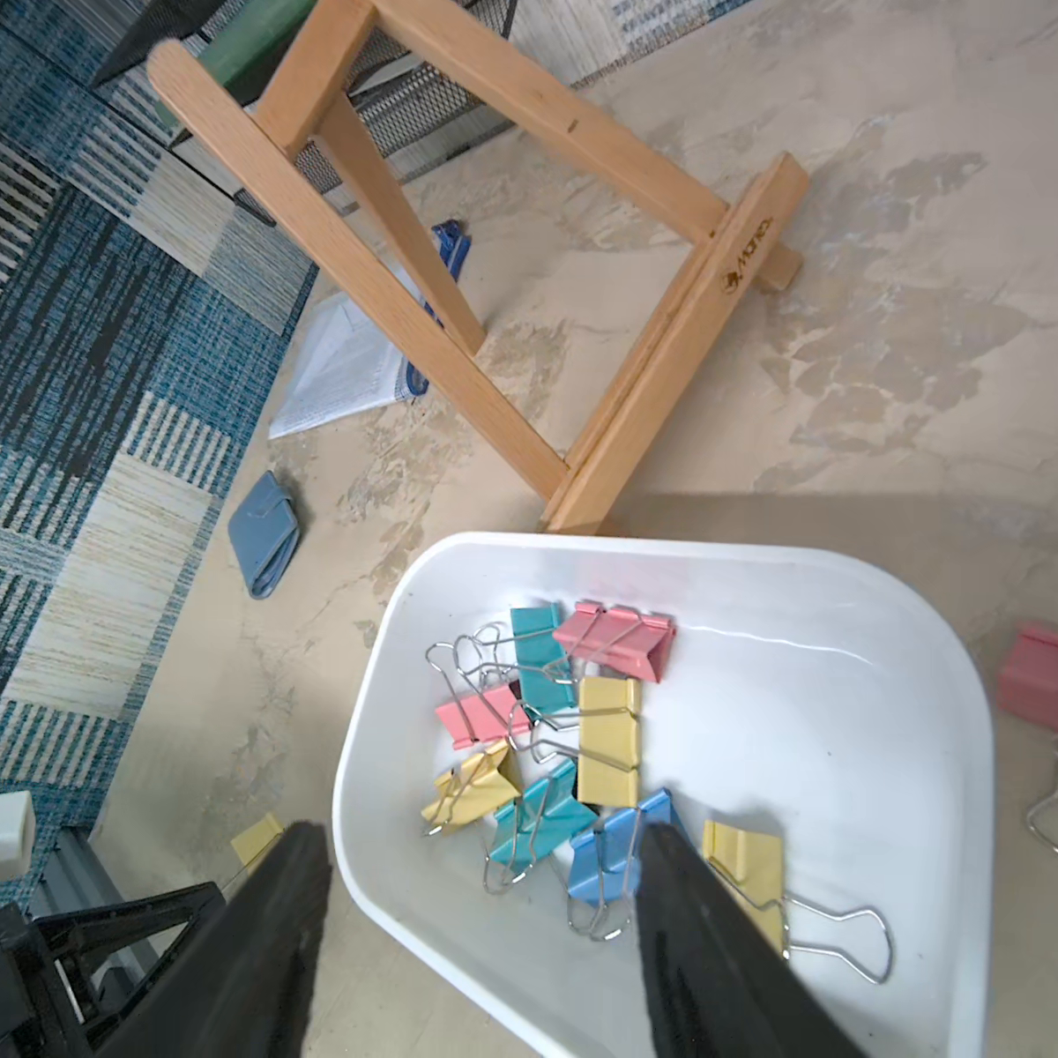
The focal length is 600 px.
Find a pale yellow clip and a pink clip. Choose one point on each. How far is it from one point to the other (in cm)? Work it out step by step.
Pale yellow clip: pixel (481, 784), depth ≈ 29.6 cm
Pink clip: pixel (616, 637), depth ≈ 27.8 cm
Gap across the image ≈ 9.5 cm
Depth gap = 29.6 − 27.8 = 1.8 cm
Straight-line distance = √(gap across the image² + depth gap²) = √(9.5² + 1.8²) = 9.7 cm
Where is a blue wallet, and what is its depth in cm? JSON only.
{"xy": [264, 519], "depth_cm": 54.6}
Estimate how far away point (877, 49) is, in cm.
32.4
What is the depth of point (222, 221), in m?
0.71
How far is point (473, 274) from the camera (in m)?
0.50
